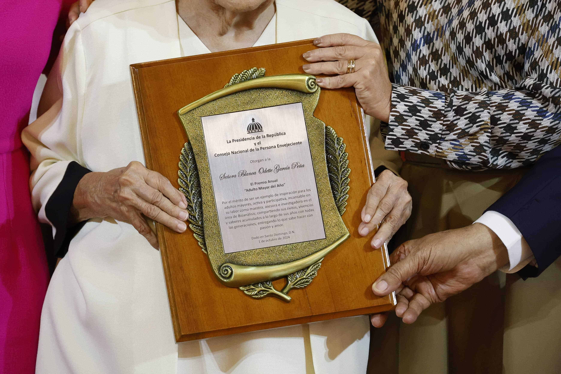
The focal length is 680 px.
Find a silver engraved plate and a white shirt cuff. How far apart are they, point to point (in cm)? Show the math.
Silver engraved plate: at (262, 178), depth ≈ 88.3 cm
White shirt cuff: at (509, 240), depth ≈ 94.0 cm
Offset in the image plane ≈ 34.8 cm
Depth offset = 94.0 - 88.3 = 5.7 cm
Straight-line distance = sqrt(offset in the image plane^2 + depth offset^2) = sqrt(34.8^2 + 5.7^2) = 35.3 cm
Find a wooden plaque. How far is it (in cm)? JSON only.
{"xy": [184, 250], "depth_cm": 88.3}
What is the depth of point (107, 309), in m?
0.96
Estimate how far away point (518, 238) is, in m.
0.94
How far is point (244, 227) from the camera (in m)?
0.88
